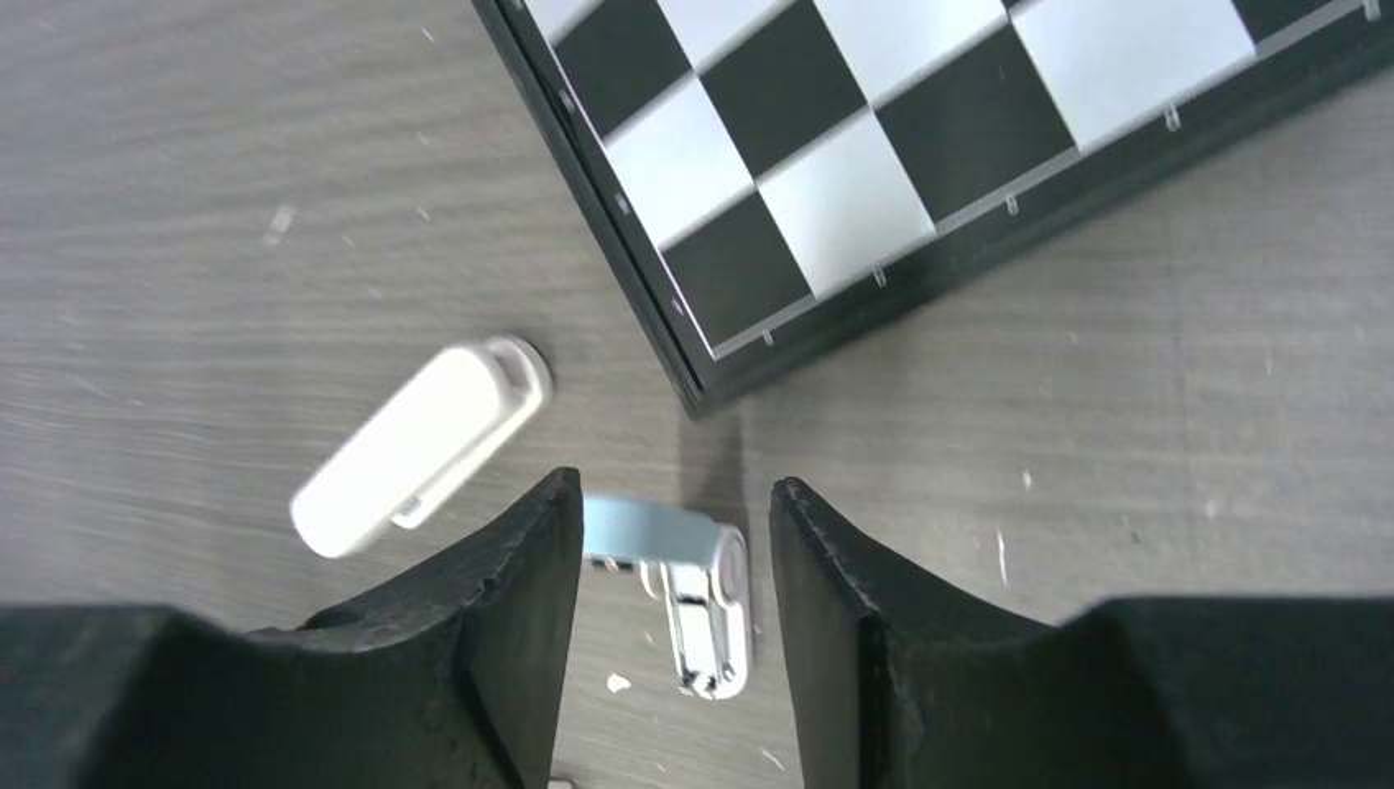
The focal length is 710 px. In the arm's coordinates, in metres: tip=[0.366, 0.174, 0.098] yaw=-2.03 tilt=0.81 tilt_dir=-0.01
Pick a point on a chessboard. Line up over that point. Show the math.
Chessboard: pixel (821, 152)
Where the gripper would land: (790, 419)
Gap right in the picture ≈ 0.014 m
Gap up in the picture ≈ 0.077 m
Picture right, in the arm's axes = (cos(yaw), sin(yaw)) = (cos(-2.03), sin(-2.03)) = (-0.443, -0.896)
Picture up, in the arm's axes = (-sin(yaw), cos(yaw)) = (0.896, -0.443)
Move = gap right · picture right + gap up · picture up = 0.014 · (-0.443, -0.896) + 0.077 · (0.896, -0.443) = (0.063, -0.047) m
New position = tip + move = (0.366, 0.174) + (0.063, -0.047) = (0.429, 0.127) m
Length of the move = √(0.063² + (-0.047)²) = 0.079 m
Lined up already (within 0.02 m)? 0.079 ≥ 0.02, so no
